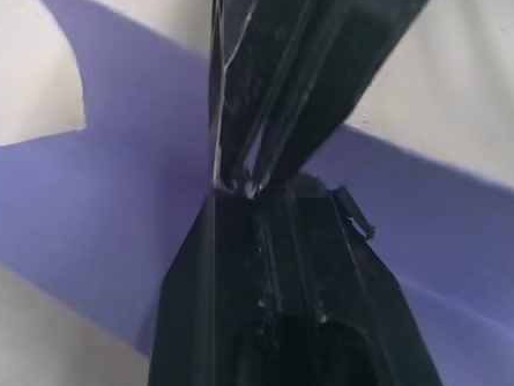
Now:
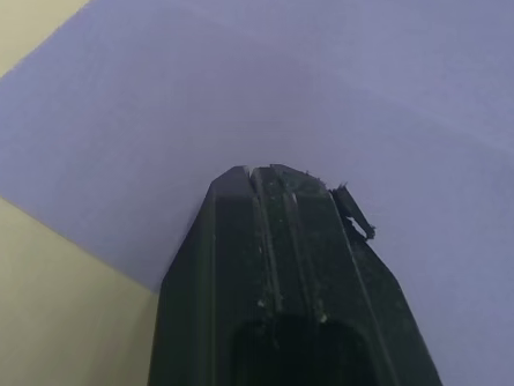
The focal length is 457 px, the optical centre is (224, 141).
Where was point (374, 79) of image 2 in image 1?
hidden
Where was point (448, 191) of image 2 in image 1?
hidden
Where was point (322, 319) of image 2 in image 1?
on the gripper
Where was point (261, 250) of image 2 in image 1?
on the gripper
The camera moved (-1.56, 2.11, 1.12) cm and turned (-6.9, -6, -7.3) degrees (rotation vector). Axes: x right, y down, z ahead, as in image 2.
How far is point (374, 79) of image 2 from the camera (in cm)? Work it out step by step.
Same point in image 1: hidden, so can't triangulate
Estimated depth: about 11.5 cm
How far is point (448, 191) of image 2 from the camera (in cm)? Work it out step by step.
Same point in image 1: hidden, so can't triangulate
Estimated depth: about 10.2 cm
